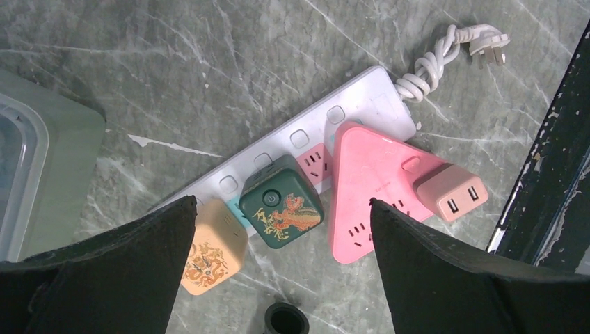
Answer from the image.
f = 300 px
Scanning the camera image from right to left, does the tan cube plug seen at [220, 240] show up later than the gripper?
Answer:
Yes
If I tell you to grab whichever is farther right in the image, which do you take, the tan cube plug or the white power strip?
Answer:
The white power strip
Turn the image a quarter turn anticlockwise: which of the tan cube plug or the white power strip is then nearer the right-hand edge?
Answer:
The tan cube plug
